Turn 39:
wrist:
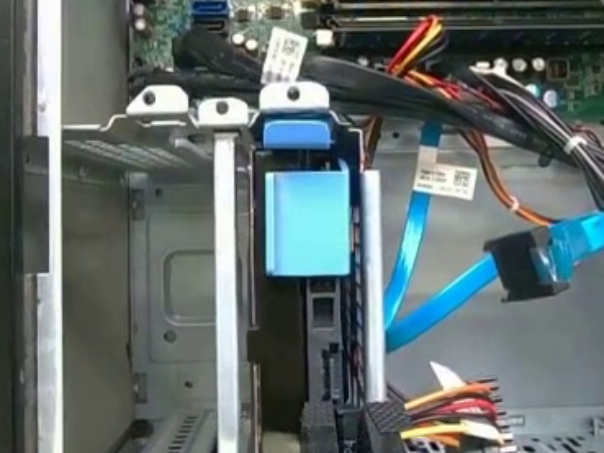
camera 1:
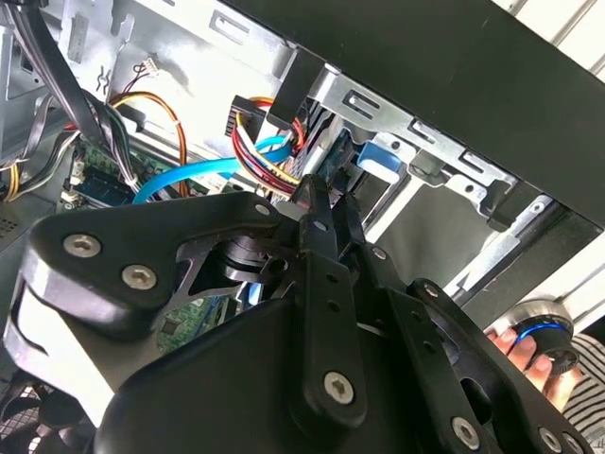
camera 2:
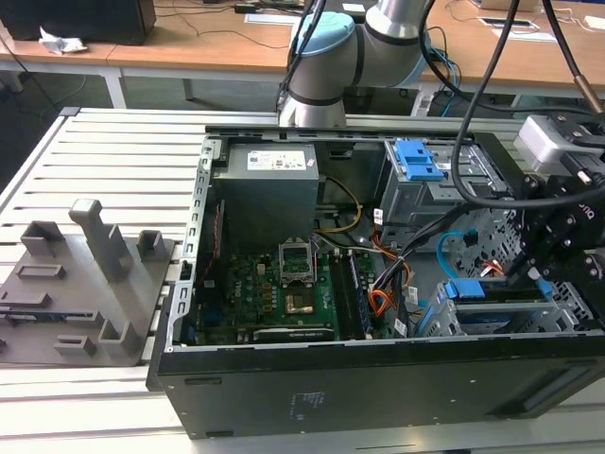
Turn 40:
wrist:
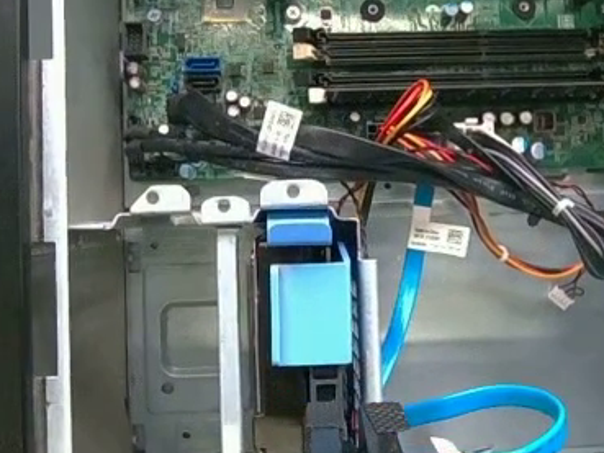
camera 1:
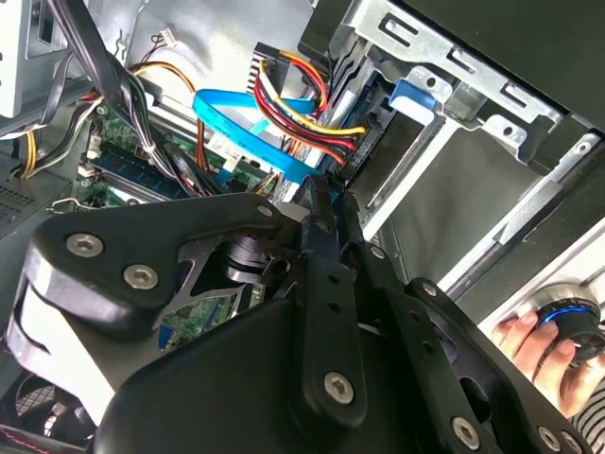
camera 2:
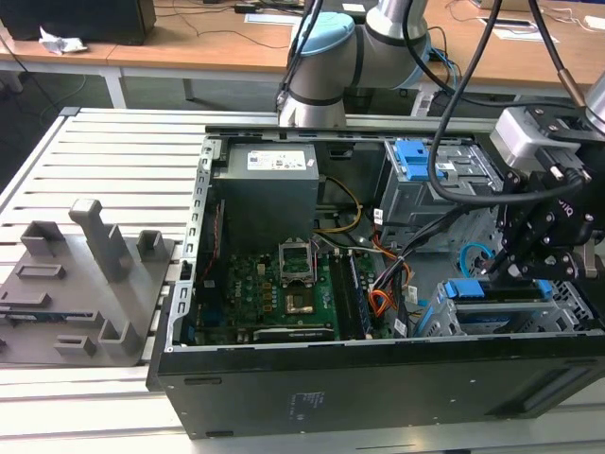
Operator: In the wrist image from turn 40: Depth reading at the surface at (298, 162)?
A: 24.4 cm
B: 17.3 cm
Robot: A
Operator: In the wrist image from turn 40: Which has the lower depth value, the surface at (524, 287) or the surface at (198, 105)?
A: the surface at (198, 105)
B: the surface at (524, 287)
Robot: A
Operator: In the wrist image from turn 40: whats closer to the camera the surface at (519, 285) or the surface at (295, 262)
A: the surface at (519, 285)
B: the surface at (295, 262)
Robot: B
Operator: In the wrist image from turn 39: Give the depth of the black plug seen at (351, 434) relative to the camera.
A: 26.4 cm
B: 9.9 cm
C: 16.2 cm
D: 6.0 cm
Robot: C
